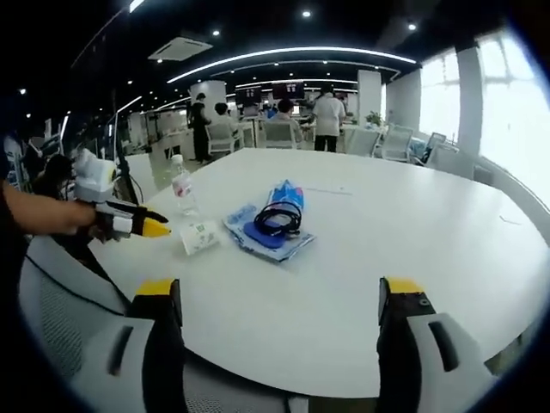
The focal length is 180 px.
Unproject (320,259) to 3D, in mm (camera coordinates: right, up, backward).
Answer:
(84, -111, -337)

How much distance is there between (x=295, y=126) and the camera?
7.280ft

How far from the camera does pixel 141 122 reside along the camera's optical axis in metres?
4.563

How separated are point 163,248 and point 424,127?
4843mm

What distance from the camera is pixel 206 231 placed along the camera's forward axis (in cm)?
34.9

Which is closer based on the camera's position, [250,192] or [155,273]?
[155,273]

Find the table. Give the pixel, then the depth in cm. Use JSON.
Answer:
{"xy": [412, 224], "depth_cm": 40.9}

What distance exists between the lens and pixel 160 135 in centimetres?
506.1

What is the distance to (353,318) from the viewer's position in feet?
0.710

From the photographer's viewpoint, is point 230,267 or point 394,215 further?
point 394,215

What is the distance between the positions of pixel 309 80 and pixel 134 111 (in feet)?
20.632

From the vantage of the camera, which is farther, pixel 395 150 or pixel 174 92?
pixel 174 92

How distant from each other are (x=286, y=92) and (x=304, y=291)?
343.4 cm

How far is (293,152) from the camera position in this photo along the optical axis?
3.597 feet

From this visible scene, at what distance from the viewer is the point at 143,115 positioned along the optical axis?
4561 mm

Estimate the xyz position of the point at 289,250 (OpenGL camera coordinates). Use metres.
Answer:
(0.022, -0.095, -0.350)

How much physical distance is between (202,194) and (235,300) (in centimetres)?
45.3

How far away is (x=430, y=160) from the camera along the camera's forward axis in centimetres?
147.7
